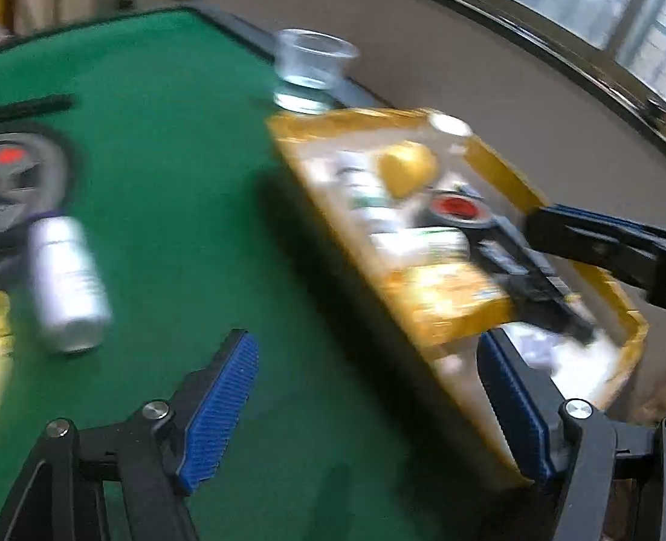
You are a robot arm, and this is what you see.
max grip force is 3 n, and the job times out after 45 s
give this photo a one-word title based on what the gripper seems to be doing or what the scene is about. tidying
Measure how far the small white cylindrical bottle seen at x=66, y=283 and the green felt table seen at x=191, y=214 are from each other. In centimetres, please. 11.1
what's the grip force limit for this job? 3 n
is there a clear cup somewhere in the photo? yes, there is
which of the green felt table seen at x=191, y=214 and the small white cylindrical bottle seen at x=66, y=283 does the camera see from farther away green felt table
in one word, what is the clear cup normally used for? drinking
